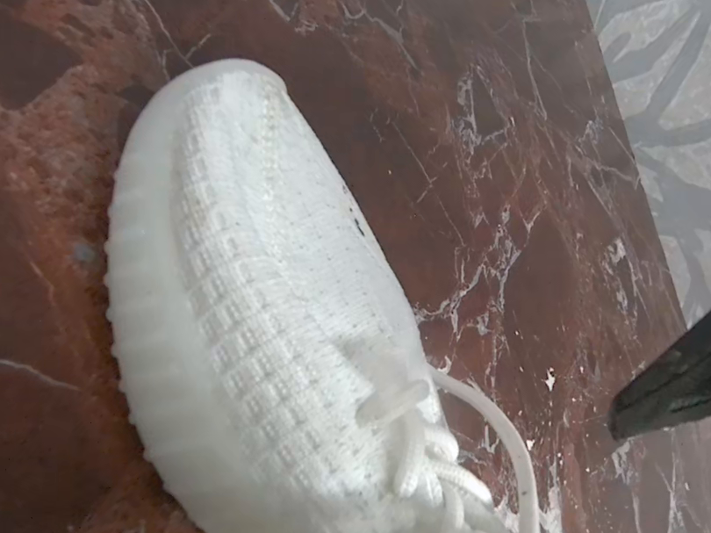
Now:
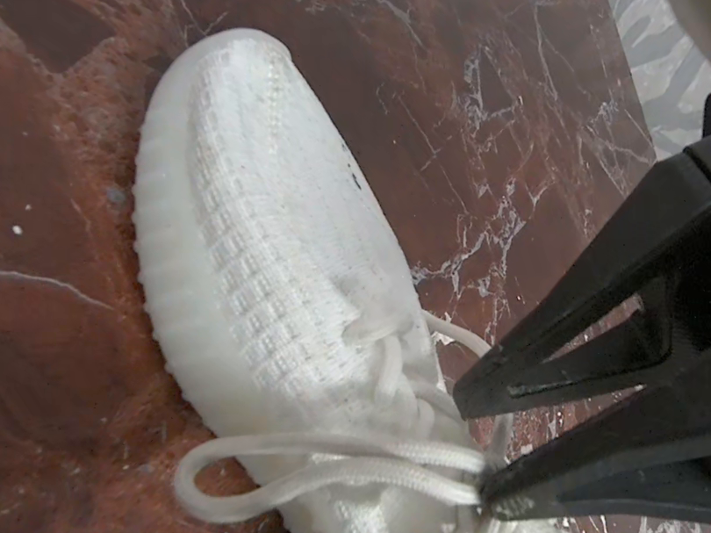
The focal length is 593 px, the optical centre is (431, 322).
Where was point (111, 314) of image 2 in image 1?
[78, 397]
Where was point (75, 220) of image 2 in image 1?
[36, 286]
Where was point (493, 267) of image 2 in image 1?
[491, 302]
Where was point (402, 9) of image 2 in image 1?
[394, 27]
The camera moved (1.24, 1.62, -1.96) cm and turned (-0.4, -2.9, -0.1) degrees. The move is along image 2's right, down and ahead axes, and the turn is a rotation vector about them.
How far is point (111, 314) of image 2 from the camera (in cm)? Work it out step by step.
In image 1: (78, 397)
Lens distortion: small
With the camera's turn undone = (78, 397) rotated by (0.4, 2.9, 0.1) degrees = (118, 390)
Disparity in y = 390 - 314 = 76 px
Pixels from centre = 390 - 322 = 68 px
Depth = (focal length × move down - pixels from centre × move ahead) / disparity = (593 × 1.62 - 68 × (-1.96)) / 76 = (960.66 - (-133.28)) / 76 = 1093.94 / 76 = 14.4 cm
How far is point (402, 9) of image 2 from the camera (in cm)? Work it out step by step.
In image 1: (394, 27)
Lens distortion: small, but non-square pixels can throw off triangulation
Depth by eye ≈ 31.2 cm
